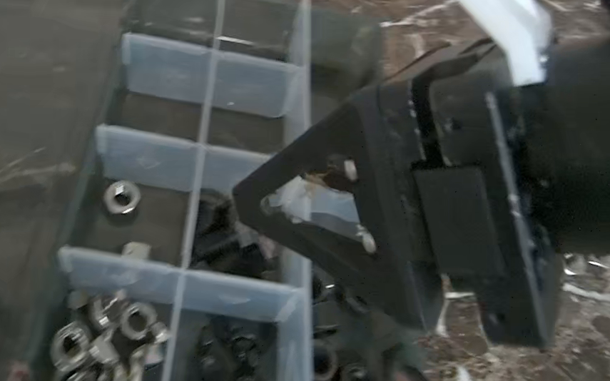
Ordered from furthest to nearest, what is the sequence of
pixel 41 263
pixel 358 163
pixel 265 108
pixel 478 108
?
1. pixel 265 108
2. pixel 41 263
3. pixel 358 163
4. pixel 478 108

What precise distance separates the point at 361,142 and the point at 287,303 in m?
0.145

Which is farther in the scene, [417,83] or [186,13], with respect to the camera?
[186,13]

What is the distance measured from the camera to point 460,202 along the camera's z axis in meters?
0.133

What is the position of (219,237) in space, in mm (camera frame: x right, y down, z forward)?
(-54, 26, 293)

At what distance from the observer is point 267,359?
0.946ft

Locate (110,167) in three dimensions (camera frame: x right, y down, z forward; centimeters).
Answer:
(-12.8, -1.4, 29.9)

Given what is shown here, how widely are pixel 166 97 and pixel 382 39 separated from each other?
0.568 feet

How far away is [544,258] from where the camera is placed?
5.65 inches

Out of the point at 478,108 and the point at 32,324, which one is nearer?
the point at 478,108

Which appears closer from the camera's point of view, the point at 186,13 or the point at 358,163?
the point at 358,163

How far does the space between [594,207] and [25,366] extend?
0.224 meters

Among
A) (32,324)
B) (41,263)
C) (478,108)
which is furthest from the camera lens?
(41,263)

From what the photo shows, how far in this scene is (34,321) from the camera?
0.728ft

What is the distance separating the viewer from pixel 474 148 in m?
0.128

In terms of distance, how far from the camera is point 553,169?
139 mm

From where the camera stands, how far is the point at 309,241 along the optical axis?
17.5cm

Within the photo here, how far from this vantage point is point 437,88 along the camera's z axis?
0.128m

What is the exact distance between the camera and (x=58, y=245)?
0.777 feet

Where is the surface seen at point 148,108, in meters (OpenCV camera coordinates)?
(-0.118, -0.058, 0.343)

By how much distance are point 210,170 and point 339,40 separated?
6.83 inches

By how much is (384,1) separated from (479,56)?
36.8 cm
